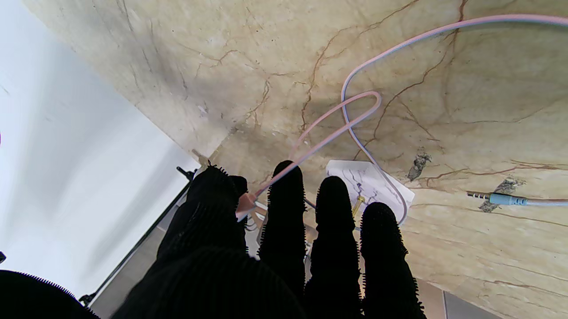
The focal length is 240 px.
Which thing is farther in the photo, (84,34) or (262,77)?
(84,34)

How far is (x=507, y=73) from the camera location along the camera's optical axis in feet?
0.350

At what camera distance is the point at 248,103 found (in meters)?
0.278

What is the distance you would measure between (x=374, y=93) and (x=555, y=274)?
221mm

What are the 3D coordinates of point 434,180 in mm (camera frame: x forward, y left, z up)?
(193, -126, -10)

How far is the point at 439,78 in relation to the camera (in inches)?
4.99

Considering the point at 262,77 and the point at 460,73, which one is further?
the point at 262,77

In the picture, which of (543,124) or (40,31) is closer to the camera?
(543,124)

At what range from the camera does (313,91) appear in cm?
19.5

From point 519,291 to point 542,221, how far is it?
0.515 feet

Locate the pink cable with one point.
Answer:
[328,137]

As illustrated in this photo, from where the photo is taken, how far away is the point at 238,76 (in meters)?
0.243

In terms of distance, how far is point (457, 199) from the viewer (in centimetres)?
19.6

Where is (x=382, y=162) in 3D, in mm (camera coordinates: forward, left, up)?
(218, -94, 5)

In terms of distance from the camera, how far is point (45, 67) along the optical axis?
112.6 cm

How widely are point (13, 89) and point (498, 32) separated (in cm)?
165.9

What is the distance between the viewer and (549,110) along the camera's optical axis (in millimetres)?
108

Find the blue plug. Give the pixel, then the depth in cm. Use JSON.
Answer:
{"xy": [502, 199], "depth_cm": 16.5}

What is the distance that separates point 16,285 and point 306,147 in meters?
0.249
